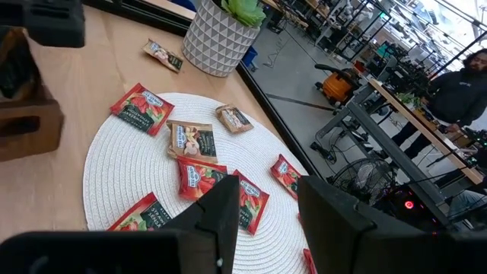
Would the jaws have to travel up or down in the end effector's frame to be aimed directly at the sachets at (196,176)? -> down
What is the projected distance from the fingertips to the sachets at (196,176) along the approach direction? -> about 17.9 centimetres
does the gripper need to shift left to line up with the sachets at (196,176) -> yes
